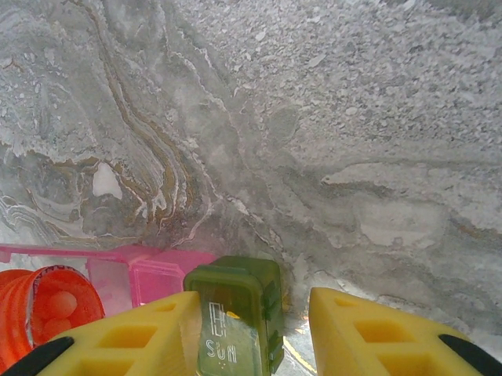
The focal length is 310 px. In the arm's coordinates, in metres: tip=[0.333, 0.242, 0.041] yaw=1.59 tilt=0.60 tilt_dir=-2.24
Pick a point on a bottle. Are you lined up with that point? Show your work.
Bottle: at (31, 309)
Where the gripper would land if it went straight down: (255, 304)
Error right in the image ≈ -0.067 m
Error up in the image ≈ -0.004 m
Image right, in the arm's axes = (cos(yaw), sin(yaw)) = (cos(1.59), sin(1.59)) = (-0.019, 1.000)
Image up, in the arm's axes = (-sin(yaw), cos(yaw)) = (-1.000, -0.019)
Move = error right × image right + error up × image up = -0.067 × (-0.019, 1.000) + (-0.004) × (-1.000, -0.019) = (0.005, -0.067) m
Goal = tip + move = (0.333, 0.242) + (0.005, -0.067) = (0.338, 0.175) m
Length of the move = √(0.005² + (-0.067)²) = 0.067 m
Lined up (within 0.02 m)? 0.067 ≥ 0.02, so no
